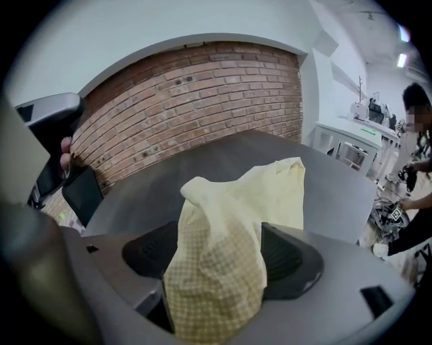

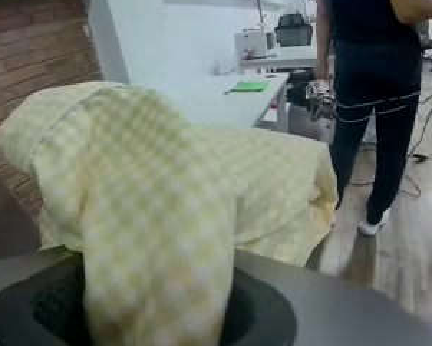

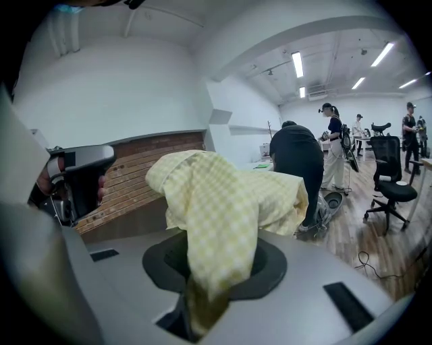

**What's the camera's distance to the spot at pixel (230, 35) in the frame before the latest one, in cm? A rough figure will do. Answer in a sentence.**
In camera coordinates, the spot at pixel (230, 35) in the frame before the latest one has a depth of 215 centimeters.

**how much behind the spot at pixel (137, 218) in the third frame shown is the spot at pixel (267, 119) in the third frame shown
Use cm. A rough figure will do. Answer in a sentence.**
Taking the spot at pixel (137, 218) in the third frame shown as the reference, the spot at pixel (267, 119) in the third frame shown is farther away by 219 centimeters.

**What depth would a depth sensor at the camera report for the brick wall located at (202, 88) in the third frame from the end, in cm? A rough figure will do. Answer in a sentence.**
The depth of the brick wall located at (202, 88) in the third frame from the end is 52 centimeters.

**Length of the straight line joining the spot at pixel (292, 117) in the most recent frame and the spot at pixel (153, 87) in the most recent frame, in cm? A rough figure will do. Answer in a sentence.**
The Euclidean distance from the spot at pixel (292, 117) in the most recent frame to the spot at pixel (153, 87) in the most recent frame measures 562 centimeters.

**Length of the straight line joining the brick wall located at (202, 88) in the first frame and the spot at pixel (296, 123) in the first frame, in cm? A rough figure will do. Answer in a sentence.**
The distance from the brick wall located at (202, 88) in the first frame to the spot at pixel (296, 123) in the first frame is 93 centimeters.

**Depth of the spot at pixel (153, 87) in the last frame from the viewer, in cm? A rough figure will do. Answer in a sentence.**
Looking through the camera, the spot at pixel (153, 87) in the last frame is about 79 centimeters away.

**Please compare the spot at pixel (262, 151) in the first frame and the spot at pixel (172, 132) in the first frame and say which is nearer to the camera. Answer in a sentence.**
Between the spot at pixel (262, 151) in the first frame and the spot at pixel (172, 132) in the first frame, the one more in the foreground is the spot at pixel (262, 151) in the first frame.

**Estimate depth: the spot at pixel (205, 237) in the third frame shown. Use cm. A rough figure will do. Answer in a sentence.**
The camera depth at the spot at pixel (205, 237) in the third frame shown is 7 centimeters.

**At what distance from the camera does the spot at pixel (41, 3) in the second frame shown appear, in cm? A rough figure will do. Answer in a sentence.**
The spot at pixel (41, 3) in the second frame shown sits 53 centimeters from the camera.

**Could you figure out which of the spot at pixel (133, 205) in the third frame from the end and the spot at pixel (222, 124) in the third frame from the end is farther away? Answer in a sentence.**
Between the spot at pixel (222, 124) in the third frame from the end and the spot at pixel (133, 205) in the third frame from the end, the one that lies farther from the camera is the spot at pixel (222, 124) in the third frame from the end.

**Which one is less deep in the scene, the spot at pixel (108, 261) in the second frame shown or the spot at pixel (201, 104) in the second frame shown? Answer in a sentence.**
Of the spot at pixel (108, 261) in the second frame shown and the spot at pixel (201, 104) in the second frame shown, the lower depth value goes to the spot at pixel (108, 261) in the second frame shown.

